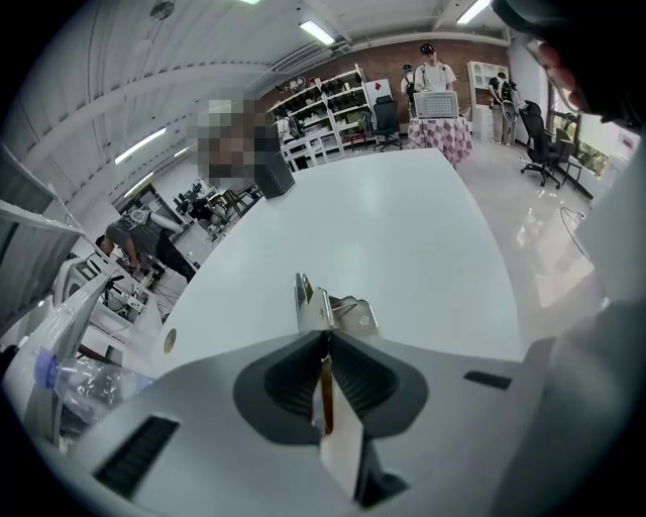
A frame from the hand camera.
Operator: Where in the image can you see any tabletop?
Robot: (404, 233)
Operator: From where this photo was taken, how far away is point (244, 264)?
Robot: 28.0cm
